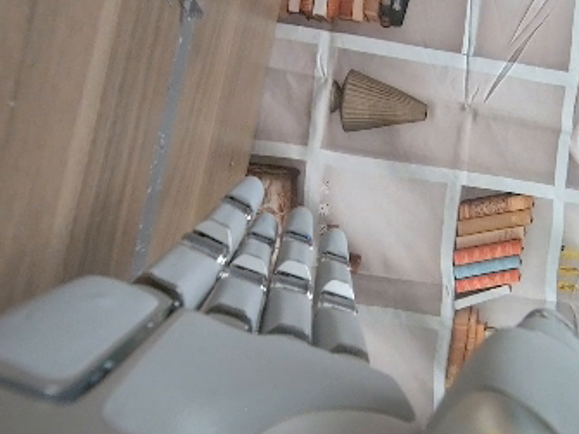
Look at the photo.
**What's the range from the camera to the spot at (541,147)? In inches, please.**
20.0

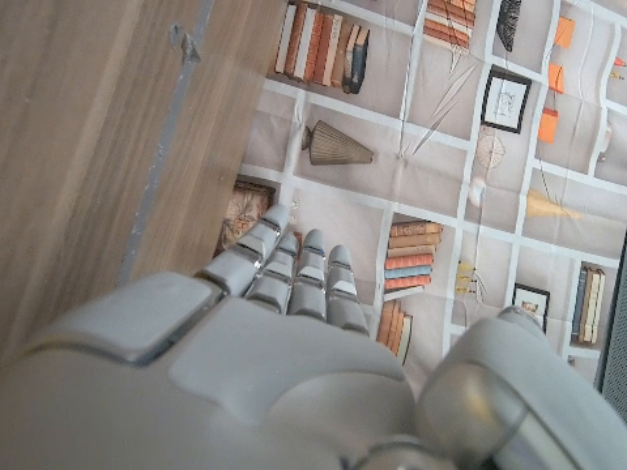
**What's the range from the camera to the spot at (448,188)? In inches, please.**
22.1

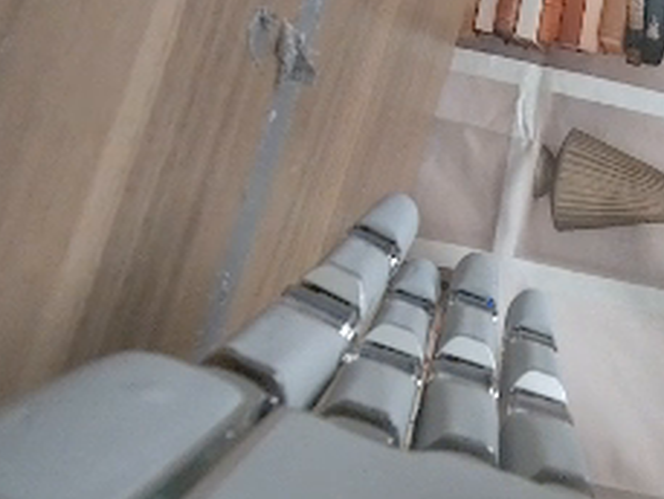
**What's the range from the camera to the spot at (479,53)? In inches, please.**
20.5

